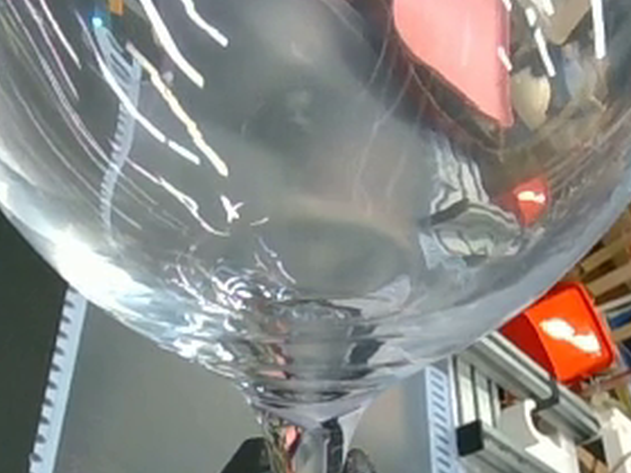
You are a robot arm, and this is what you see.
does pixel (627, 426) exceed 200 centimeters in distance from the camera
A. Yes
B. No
B
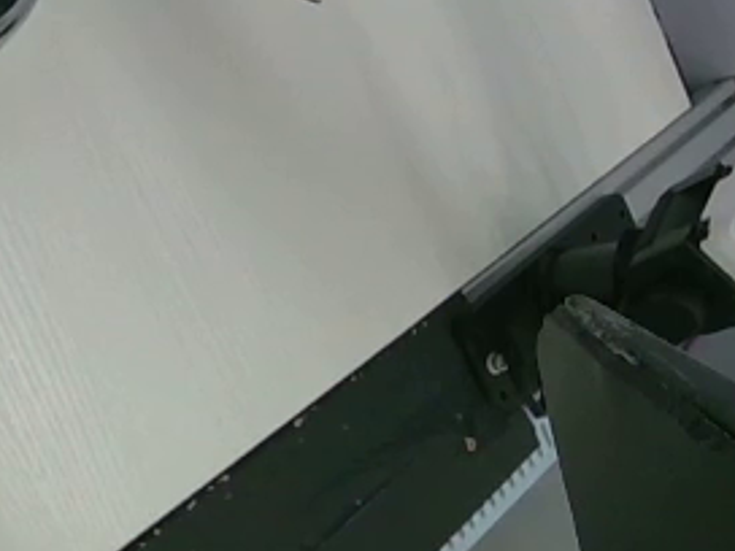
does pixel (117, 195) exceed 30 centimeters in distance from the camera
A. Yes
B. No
A
